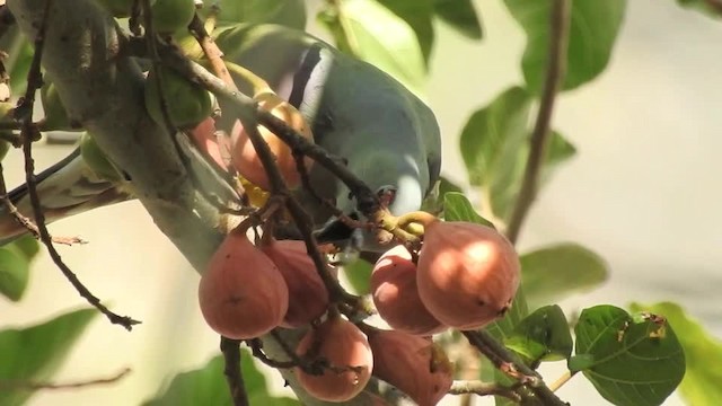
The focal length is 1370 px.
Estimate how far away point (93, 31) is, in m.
0.436
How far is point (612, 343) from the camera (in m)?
0.561
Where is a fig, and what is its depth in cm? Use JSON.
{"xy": [466, 273], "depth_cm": 40.9}
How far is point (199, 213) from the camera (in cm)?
47.9
